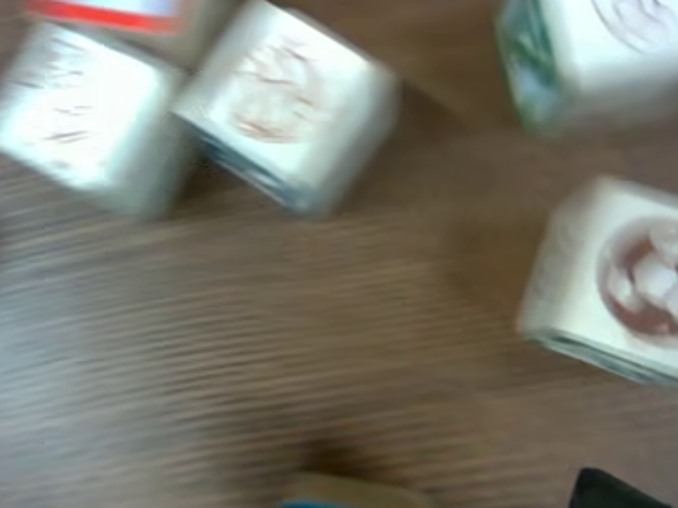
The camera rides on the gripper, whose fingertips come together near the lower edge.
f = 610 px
Looking at the gripper, is the butterfly cube seen at 615,32 off to its left or its right?
[A] right
[B] left
A
Report the distance the butterfly cube seen at 615,32 lies ahead of the fingertips along the gripper's heading.
[A] 0.030 meters
[B] 0.052 meters
B
